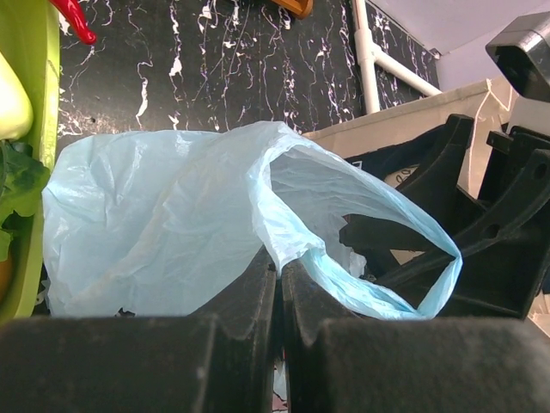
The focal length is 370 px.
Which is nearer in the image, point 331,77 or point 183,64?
point 183,64

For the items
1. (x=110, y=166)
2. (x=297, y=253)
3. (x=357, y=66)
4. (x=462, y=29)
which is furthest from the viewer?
(x=462, y=29)

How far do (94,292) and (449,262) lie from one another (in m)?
0.195

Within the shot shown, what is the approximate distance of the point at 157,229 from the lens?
196 mm

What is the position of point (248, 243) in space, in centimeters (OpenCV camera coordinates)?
(-1.1, 1.7, 16.6)

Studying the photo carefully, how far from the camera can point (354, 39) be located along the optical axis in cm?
72.3

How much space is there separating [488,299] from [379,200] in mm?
75

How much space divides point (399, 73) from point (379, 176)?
476 millimetres

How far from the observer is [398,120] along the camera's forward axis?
45.1 centimetres

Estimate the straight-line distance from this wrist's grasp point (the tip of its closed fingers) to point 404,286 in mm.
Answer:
82

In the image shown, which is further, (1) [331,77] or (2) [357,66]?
(2) [357,66]

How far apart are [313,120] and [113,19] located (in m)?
0.307

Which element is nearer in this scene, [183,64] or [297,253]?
[297,253]

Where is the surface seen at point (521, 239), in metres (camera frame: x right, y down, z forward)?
(0.117, 0.016, 0.173)

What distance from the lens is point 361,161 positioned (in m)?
0.450

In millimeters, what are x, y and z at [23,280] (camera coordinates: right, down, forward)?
(-162, 47, 240)

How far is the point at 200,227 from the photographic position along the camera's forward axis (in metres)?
0.184

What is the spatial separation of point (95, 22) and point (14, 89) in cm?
16.6

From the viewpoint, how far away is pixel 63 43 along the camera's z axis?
369 mm

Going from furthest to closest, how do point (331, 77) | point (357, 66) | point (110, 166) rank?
point (357, 66) > point (331, 77) > point (110, 166)

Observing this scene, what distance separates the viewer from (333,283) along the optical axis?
145mm

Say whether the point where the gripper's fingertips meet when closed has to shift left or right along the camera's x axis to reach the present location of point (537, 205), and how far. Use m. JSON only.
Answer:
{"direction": "right", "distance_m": 0.115}

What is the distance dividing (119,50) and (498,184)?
0.389 metres

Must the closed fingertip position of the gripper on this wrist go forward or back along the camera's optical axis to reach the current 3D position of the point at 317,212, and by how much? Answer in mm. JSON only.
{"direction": "forward", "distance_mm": 52}

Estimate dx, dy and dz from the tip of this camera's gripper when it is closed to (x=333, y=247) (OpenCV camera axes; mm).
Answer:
(32, 4, 60)

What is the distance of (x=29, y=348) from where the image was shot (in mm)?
32

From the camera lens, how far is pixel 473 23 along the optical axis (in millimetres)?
930
